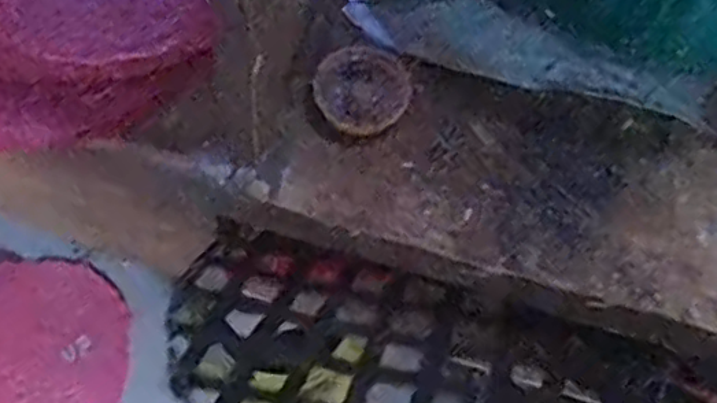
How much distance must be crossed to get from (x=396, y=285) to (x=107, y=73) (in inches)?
10.41

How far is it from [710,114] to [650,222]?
104 millimetres

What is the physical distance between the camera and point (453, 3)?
1.961 ft

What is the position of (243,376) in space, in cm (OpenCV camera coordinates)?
(-7.9, 11.9, 54.4)

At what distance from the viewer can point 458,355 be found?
584mm

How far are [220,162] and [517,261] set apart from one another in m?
0.203

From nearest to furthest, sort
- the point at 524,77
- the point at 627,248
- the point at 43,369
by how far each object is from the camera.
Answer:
the point at 627,248, the point at 524,77, the point at 43,369

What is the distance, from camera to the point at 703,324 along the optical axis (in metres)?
0.507

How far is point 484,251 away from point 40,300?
0.958 m

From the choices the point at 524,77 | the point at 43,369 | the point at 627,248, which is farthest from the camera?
the point at 43,369

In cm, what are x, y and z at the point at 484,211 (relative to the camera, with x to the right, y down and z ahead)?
(8.1, 0.7, 52.7)

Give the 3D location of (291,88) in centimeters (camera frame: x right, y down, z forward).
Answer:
(-4.5, -7.5, 53.9)

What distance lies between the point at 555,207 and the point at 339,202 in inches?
5.53

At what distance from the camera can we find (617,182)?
546 mm

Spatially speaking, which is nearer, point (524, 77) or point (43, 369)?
point (524, 77)

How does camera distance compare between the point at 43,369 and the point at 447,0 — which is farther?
the point at 43,369

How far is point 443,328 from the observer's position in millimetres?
604

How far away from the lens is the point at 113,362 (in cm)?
121.9

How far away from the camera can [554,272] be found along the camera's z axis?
51.4 centimetres

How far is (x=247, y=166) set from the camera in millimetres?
529

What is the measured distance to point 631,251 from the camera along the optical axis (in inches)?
20.65

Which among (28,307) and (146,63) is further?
(28,307)

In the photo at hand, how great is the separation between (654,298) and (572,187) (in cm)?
8.7
